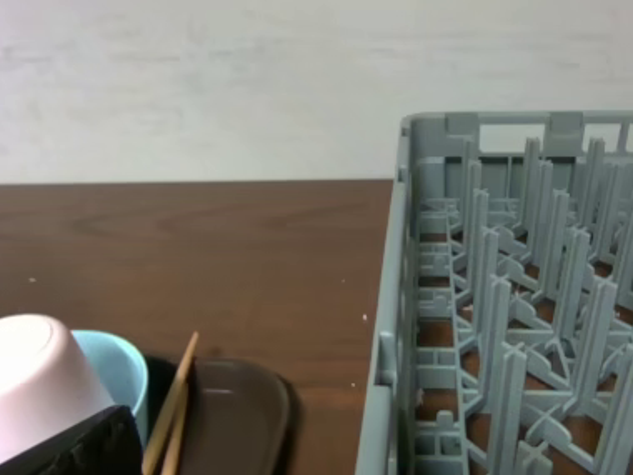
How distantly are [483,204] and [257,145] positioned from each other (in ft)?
1.02

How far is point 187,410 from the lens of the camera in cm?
33.0

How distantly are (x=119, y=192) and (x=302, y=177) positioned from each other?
20.7cm

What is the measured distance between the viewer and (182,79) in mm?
601

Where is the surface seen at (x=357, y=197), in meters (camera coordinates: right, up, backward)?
(0.045, 0.043, -0.581)

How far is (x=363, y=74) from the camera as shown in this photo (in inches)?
22.20

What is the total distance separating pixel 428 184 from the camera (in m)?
0.51

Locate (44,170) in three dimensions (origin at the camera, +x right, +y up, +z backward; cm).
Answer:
(-31.7, 7.8, -68.4)

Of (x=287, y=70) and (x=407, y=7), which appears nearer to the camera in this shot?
(x=407, y=7)

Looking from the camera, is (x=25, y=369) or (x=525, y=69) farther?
(x=525, y=69)

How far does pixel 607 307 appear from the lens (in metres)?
0.25

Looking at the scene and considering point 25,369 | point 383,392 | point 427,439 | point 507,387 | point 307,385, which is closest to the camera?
point 383,392

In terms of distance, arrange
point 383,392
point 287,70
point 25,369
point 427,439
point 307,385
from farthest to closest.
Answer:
point 287,70 → point 307,385 → point 427,439 → point 25,369 → point 383,392

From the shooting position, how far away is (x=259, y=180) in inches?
25.19

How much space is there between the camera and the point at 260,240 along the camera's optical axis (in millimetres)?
515

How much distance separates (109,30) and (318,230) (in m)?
0.30

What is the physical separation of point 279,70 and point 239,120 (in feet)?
0.24

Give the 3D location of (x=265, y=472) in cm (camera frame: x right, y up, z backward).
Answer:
(-2.6, -12.3, -28.3)

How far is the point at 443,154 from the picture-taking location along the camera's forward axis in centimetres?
50.0

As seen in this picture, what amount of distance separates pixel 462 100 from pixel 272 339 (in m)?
0.33

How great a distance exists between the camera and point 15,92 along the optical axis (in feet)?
2.10

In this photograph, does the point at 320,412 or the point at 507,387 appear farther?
the point at 320,412

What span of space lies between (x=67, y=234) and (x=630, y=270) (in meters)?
0.51
